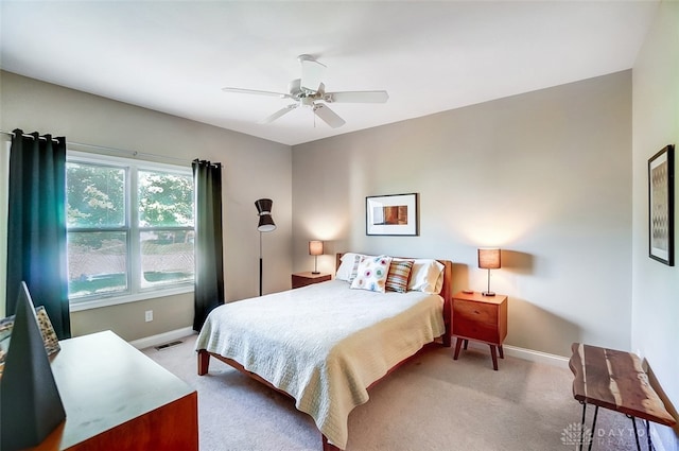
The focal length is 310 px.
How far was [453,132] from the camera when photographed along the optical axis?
11.6 feet

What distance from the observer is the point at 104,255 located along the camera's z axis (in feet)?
10.6

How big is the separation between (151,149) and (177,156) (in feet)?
0.97

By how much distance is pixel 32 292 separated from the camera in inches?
104

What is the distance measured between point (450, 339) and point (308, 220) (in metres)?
2.67

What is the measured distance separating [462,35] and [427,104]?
49.6 inches

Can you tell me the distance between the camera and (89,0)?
180 cm

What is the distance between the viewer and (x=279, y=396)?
96.7 inches

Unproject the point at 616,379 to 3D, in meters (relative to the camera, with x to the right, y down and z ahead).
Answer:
(1.48, 0.82, 1.66)

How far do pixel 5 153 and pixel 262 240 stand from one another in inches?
110

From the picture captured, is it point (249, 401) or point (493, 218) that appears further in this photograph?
point (493, 218)

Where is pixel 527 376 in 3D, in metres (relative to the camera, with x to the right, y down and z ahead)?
(1.67, 1.34, 2.76)

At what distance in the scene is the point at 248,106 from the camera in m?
3.44

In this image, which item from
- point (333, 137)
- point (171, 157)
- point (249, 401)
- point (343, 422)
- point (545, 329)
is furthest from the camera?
point (333, 137)

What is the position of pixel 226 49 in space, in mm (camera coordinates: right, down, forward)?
(-839, -1307, 2309)

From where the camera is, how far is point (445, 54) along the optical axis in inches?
94.2

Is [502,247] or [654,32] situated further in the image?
[502,247]

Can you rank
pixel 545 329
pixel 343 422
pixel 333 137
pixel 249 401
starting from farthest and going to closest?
pixel 333 137 > pixel 545 329 > pixel 249 401 > pixel 343 422

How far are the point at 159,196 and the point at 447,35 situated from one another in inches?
133

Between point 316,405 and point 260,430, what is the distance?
0.54 m

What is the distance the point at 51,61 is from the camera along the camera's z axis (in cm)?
245

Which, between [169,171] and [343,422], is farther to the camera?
[169,171]

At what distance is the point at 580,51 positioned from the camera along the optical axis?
2369 millimetres
